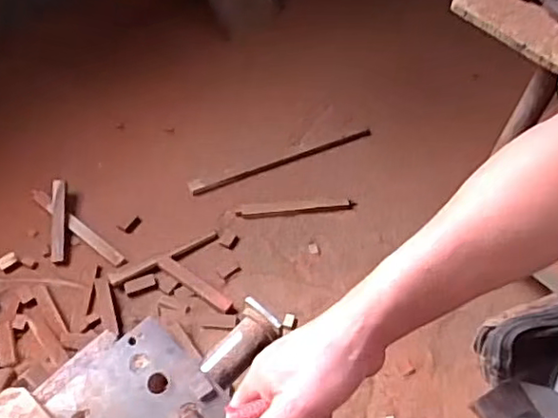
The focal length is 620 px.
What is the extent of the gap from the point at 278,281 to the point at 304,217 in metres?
0.190

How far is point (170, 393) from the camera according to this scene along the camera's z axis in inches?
21.31

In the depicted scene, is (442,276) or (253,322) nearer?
(442,276)

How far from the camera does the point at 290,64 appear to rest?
6.741ft

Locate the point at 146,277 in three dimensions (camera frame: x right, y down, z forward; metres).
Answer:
(-0.305, 0.159, 1.437)

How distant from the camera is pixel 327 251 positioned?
149.1 cm

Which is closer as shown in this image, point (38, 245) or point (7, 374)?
point (7, 374)

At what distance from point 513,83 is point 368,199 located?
809 millimetres

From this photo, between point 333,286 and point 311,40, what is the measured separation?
0.974 metres

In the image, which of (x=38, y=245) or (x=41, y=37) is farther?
(x=41, y=37)

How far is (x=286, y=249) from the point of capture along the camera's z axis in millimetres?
1498

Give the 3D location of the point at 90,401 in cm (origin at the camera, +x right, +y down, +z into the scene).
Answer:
(-16.1, 16.5, 53.4)

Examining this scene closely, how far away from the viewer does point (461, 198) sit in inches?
17.25

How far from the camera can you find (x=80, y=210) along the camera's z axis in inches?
60.44

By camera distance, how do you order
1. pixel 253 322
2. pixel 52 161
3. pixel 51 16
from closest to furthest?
pixel 253 322 < pixel 52 161 < pixel 51 16

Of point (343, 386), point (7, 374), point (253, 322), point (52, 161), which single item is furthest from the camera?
point (52, 161)

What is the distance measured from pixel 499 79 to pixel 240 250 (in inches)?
43.58

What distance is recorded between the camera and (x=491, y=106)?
1.998 meters

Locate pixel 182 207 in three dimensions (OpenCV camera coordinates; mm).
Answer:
(-249, -4, 1596)

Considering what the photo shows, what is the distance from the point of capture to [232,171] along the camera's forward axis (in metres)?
1.602

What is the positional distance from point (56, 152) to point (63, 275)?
344 mm

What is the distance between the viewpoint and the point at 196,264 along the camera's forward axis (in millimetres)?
1462

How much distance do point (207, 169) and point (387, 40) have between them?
33.11 inches
